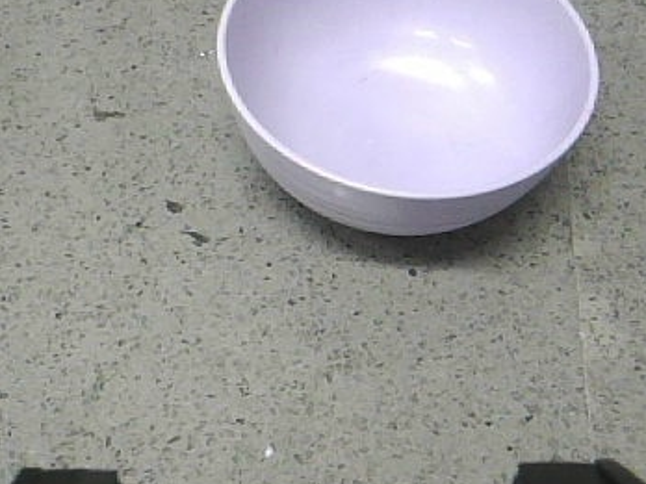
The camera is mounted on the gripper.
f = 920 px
### Which sits in front relative to the camera, the spot at pixel (426, 203) or the spot at pixel (409, 60)?
the spot at pixel (426, 203)

### How far does the spot at pixel (12, 290) sit from the spot at pixel (34, 119)? No need to be exact. Write numbers in words.
eight centimetres

### camera to the spot at pixel (12, 290) distance pls
No need to be exact. Write numbers in words.
thirty-three centimetres

### the camera and the spot at pixel (435, 225) less than 70 centimetres apart?
yes

